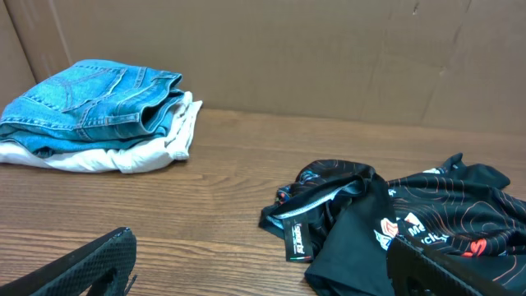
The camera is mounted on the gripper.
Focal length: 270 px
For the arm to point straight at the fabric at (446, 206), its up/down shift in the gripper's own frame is 0.149 m down.
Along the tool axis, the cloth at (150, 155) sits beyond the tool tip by 0.262 m.
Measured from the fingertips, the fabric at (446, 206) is 0.351 m away.
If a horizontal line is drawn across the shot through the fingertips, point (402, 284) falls below it.
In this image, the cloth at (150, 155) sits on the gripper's left.
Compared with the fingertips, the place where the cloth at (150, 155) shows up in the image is higher.
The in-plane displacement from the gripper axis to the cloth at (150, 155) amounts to 0.160 m left and 0.102 m down.
